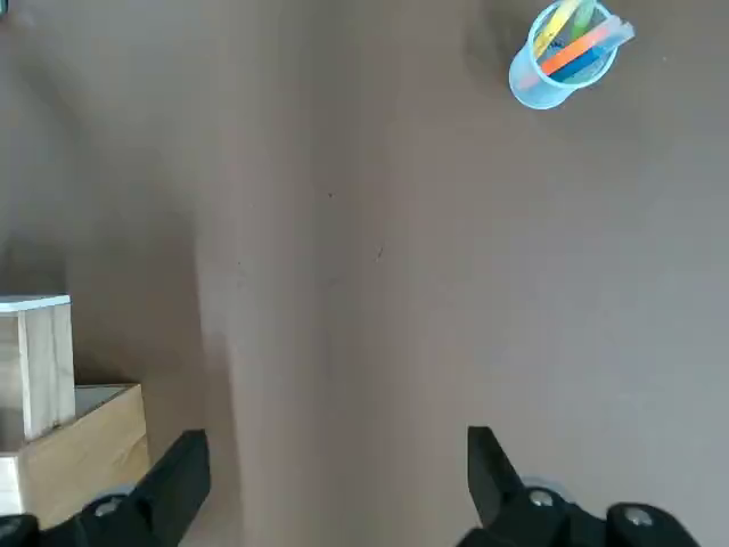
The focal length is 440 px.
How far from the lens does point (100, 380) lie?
63.5 centimetres

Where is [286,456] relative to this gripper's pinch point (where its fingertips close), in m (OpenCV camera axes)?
(-0.105, 0.203, 0.469)

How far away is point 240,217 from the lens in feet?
1.945

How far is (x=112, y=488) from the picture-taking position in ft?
1.825

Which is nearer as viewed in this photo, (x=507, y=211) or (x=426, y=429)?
(x=507, y=211)

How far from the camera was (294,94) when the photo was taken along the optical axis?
570 mm

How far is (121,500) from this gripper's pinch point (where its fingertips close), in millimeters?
73

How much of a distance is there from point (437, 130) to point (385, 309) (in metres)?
0.241

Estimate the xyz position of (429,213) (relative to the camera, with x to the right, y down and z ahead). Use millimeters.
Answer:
(83, -80, 574)

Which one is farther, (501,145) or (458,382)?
(458,382)

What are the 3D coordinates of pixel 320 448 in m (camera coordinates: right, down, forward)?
(-0.064, 0.244, 0.620)

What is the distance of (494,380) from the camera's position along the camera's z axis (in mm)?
591

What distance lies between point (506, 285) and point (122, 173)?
539mm

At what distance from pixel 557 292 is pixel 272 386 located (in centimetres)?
40.5

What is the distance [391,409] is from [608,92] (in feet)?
1.618

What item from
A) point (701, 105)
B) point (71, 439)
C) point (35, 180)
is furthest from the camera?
point (35, 180)

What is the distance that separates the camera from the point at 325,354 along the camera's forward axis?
0.605 meters

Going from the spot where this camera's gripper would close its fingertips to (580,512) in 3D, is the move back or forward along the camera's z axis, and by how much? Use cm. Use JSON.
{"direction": "back", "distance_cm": 5.6}

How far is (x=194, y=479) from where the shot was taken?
0.420ft

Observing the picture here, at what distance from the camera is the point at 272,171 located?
0.583m

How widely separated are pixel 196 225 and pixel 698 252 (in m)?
0.655

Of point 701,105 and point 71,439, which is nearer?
point 71,439

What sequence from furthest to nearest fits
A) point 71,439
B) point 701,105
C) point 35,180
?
point 35,180, point 701,105, point 71,439

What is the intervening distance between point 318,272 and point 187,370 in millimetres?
236

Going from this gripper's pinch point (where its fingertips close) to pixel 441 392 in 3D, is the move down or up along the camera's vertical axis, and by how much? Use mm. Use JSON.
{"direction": "down", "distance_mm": 104}

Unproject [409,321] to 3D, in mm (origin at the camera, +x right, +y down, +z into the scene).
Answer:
(58, 62, 591)

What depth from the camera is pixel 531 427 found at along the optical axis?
594 mm
